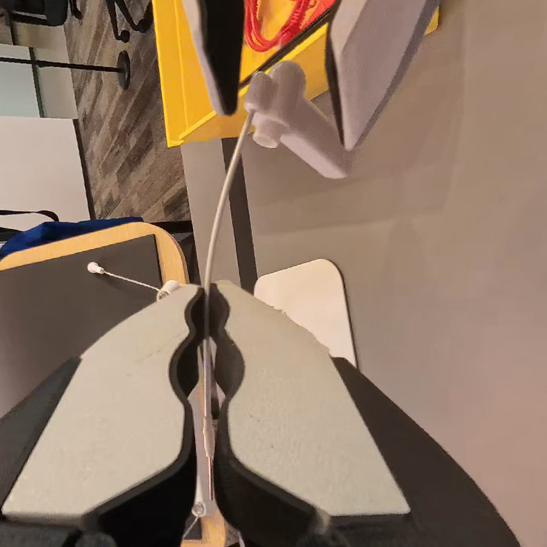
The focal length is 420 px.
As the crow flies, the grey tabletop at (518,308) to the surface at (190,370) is 0.27m.
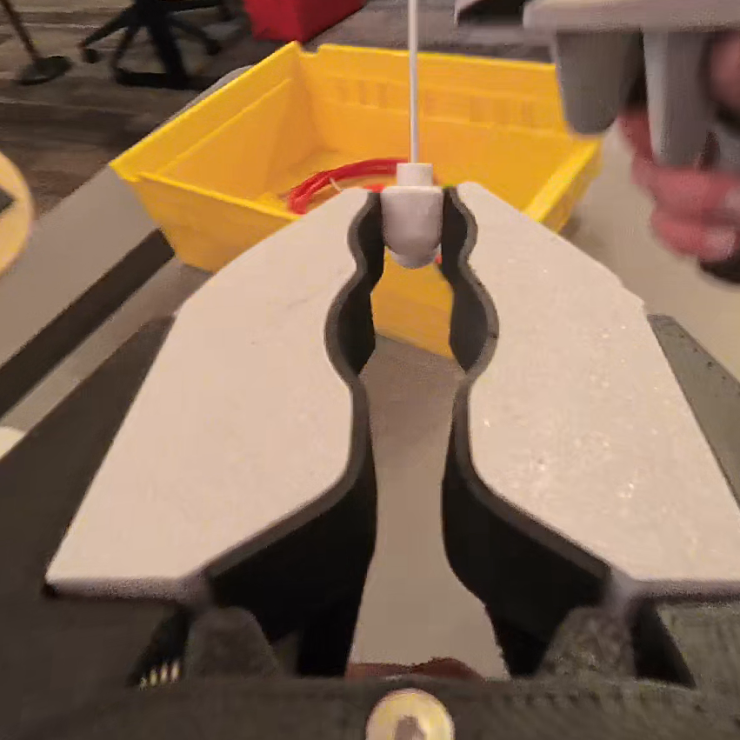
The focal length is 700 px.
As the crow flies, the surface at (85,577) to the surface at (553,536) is 0.04m.
